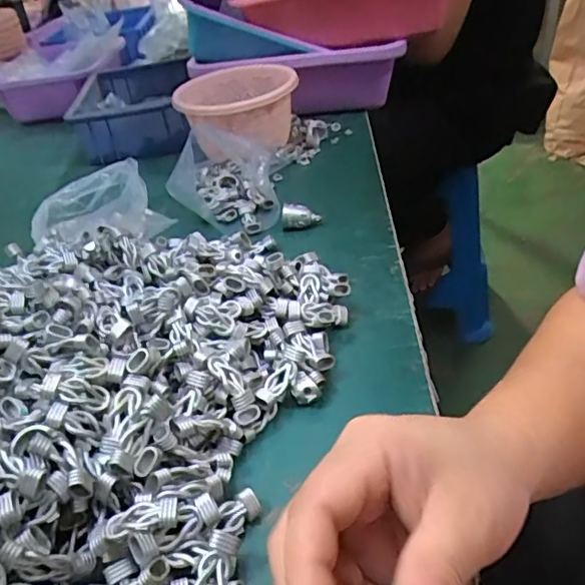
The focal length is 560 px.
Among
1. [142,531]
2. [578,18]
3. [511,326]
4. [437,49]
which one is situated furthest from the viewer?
[578,18]

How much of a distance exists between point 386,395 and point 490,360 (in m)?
1.131

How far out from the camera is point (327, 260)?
1.589ft

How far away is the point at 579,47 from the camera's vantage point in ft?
5.635

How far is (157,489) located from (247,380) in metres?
0.089

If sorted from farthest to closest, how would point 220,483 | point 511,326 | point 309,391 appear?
point 511,326 > point 309,391 > point 220,483

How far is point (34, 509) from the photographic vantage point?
276 millimetres

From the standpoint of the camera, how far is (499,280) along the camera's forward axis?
1.546 metres

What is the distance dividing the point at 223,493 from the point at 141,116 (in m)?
0.539

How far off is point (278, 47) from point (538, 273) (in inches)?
44.07

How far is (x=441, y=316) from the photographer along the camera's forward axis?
1.307 meters

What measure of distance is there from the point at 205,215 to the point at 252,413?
29.7 cm

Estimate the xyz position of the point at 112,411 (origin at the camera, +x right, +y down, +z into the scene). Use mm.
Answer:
(-100, 66, 310)

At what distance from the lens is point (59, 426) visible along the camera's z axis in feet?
0.990

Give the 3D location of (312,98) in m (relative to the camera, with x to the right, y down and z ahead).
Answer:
(0.025, -0.247, 0.714)

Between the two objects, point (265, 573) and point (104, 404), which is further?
point (104, 404)

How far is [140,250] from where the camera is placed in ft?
1.430

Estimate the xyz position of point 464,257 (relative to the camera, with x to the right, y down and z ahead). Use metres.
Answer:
(0.397, -0.080, 1.293)

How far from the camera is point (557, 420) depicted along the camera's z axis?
0.255 metres

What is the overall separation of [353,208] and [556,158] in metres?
1.654

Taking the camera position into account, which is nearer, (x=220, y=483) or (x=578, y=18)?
(x=220, y=483)

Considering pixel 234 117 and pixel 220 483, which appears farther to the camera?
pixel 234 117

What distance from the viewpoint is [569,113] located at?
1.818m
